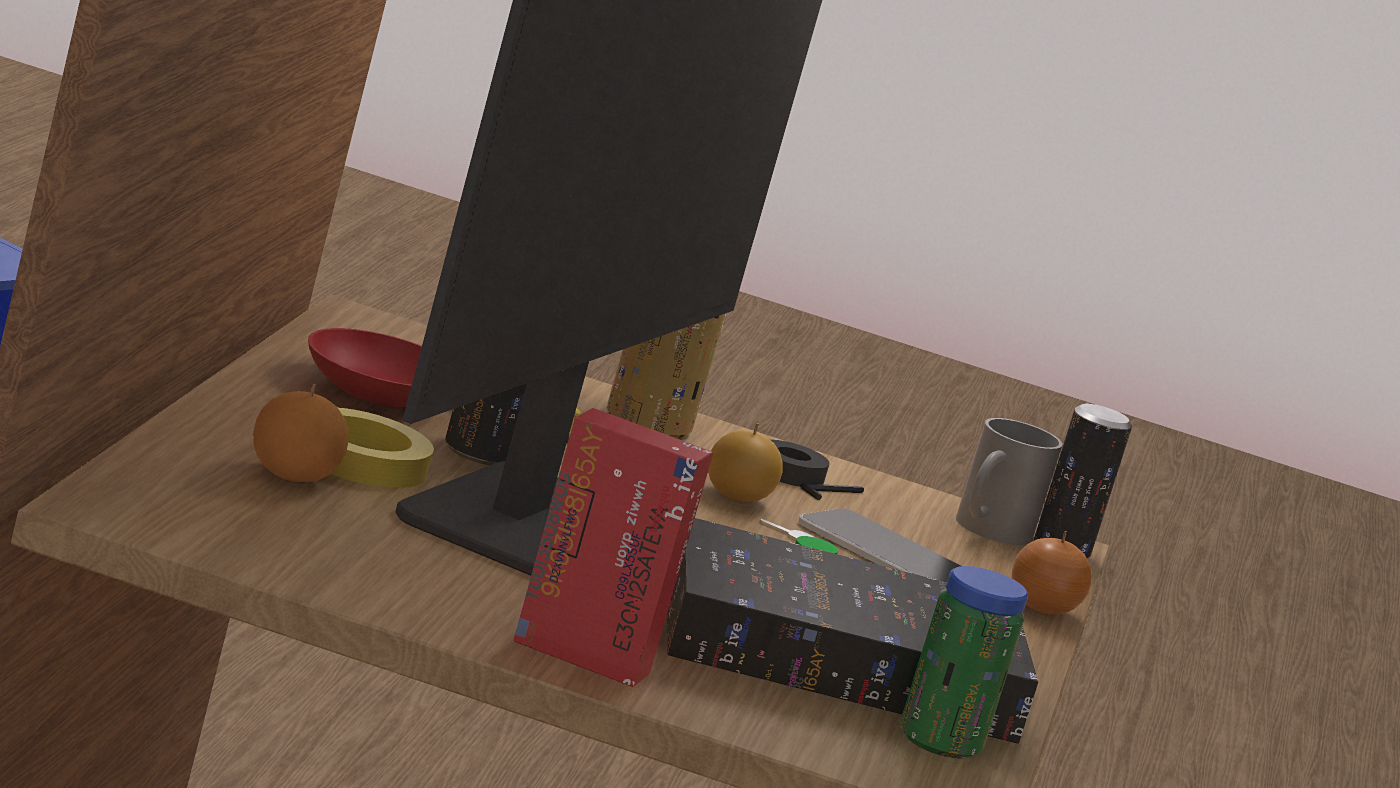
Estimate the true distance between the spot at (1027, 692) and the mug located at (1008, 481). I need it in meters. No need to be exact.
Approximately 0.5 metres.
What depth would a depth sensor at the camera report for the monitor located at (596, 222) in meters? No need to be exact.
Approximately 2.9 metres.
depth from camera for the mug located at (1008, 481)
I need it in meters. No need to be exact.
Approximately 3.3 metres.
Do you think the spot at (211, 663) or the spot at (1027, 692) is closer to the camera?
The spot at (1027, 692).
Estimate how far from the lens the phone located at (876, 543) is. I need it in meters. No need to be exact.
Approximately 3.2 metres.
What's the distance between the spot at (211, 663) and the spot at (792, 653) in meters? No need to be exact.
Approximately 0.9 metres.
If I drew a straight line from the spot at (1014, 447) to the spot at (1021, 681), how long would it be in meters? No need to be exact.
Approximately 0.5 metres.
